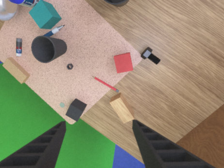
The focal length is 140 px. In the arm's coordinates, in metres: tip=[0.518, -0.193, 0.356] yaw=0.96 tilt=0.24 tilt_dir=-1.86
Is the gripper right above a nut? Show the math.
Nut: at (71, 66)
Spot straight below the gripper: (119, 68)
Gap right in the picture: about -0.166 m
Gap up in the picture: about -0.003 m
Picture right, in the arm's axes = (cos(yaw), sin(yaw)) = (cos(0.96), sin(0.96)) = (0.574, 0.819)
Picture up, in the arm's axes = (-sin(yaw), cos(yaw)) = (-0.819, 0.574)
Move = gap right * picture right + gap up * picture up = -0.166 * (0.574, 0.819) + (-0.003) * (-0.819, 0.574) = (-0.093, -0.138) m
Target = tip + move = (0.518, -0.193) + (-0.093, -0.138) = (0.425, -0.331) m
Length of the move = sqrt((-0.093)^2 + (-0.138)^2) = 0.166 m
Lined up (within 0.02 m)? 0.166 >= 0.02, so no
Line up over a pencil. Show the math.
Pencil: at (106, 84)
Spot straight below the gripper: (119, 68)
Gap right in the picture: about -0.045 m
Gap up in the picture: about -0.060 m
Picture right, in the arm's axes = (cos(yaw), sin(yaw)) = (cos(0.96), sin(0.96)) = (0.574, 0.819)
Picture up, in the arm's axes = (-sin(yaw), cos(yaw)) = (-0.819, 0.574)
Move = gap right * picture right + gap up * picture up = -0.045 * (0.574, 0.819) + (-0.060) * (-0.819, 0.574) = (0.023, -0.071) m
Target = tip + move = (0.518, -0.193) + (0.023, -0.071) = (0.541, -0.264) m
Length of the move = sqrt(0.023^2 + (-0.071)^2) = 0.075 m
Lined up before moving (within 0.02 m)? 0.075 >= 0.02, so no
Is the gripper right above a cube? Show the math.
Cube: at (75, 110)
Spot straight below the gripper: (119, 68)
Gap right in the picture: about -0.143 m
Gap up in the picture: about -0.146 m
Picture right, in the arm's axes = (cos(yaw), sin(yaw)) = (cos(0.96), sin(0.96)) = (0.574, 0.819)
Picture up, in the arm's axes = (-sin(yaw), cos(yaw)) = (-0.819, 0.574)
Move = gap right * picture right + gap up * picture up = -0.143 * (0.574, 0.819) + (-0.146) * (-0.819, 0.574) = (0.037, -0.201) m
Target = tip + move = (0.518, -0.193) + (0.037, -0.201) = (0.555, -0.394) m
Length of the move = sqrt(0.037^2 + (-0.201)^2) = 0.204 m
Lined up (within 0.02 m)? 0.204 >= 0.02, so no
